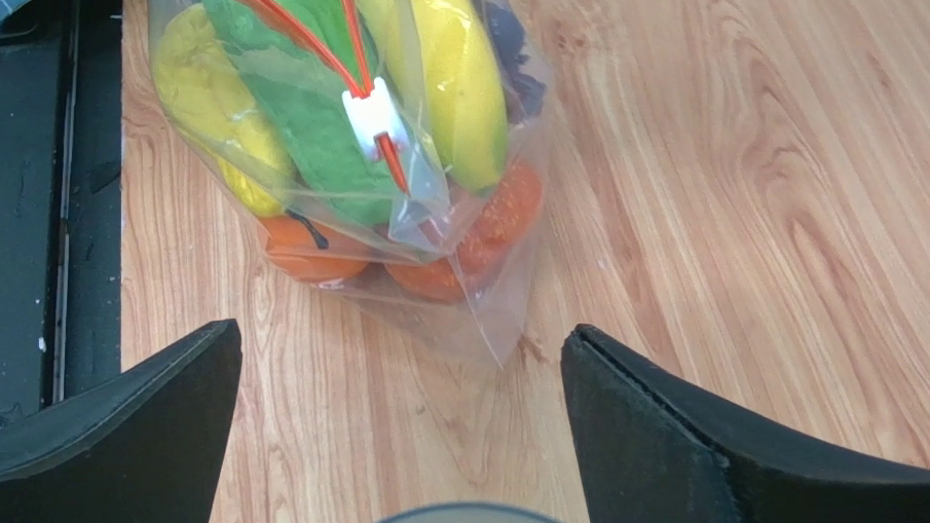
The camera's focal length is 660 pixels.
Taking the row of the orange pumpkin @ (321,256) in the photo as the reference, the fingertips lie below it.
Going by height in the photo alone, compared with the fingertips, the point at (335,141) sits higher.
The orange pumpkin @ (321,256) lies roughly 0.139m from the fingertips.
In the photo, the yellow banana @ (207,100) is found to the left of the gripper.
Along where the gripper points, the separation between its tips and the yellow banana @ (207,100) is 0.117m.
